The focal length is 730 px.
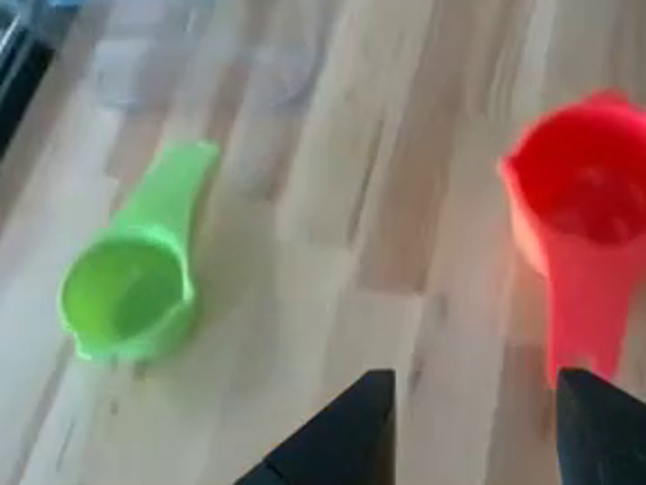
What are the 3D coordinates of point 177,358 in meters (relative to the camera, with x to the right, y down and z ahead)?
(-0.073, 0.060, 0.384)

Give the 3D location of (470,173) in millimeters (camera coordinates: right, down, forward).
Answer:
(83, -39, 401)

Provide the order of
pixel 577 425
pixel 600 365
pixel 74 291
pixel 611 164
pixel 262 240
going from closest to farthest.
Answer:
pixel 577 425 → pixel 600 365 → pixel 611 164 → pixel 74 291 → pixel 262 240

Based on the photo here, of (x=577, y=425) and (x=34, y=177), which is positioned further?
(x=34, y=177)

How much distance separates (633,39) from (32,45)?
37.9cm

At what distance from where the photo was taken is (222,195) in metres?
0.428

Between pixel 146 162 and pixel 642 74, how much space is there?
0.978ft

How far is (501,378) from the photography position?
341mm

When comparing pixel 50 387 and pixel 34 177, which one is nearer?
pixel 50 387

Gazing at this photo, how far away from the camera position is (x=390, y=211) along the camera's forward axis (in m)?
0.400

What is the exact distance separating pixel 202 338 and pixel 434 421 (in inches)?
5.10

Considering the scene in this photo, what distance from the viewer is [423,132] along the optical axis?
42.1 cm

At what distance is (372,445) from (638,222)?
314 mm

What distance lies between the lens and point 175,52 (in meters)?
0.489

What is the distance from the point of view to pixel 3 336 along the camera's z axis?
412mm

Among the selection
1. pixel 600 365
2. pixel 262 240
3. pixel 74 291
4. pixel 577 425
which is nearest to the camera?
pixel 577 425

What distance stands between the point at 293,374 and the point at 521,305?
0.120 m

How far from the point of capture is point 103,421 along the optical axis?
1.232 ft

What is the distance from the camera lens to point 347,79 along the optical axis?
45.1 cm

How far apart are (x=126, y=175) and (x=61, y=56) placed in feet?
0.375

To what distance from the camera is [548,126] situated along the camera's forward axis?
34.0 centimetres

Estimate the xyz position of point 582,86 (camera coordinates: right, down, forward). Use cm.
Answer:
(15.3, -9.2, 41.4)

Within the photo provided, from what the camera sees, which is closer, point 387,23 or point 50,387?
point 50,387
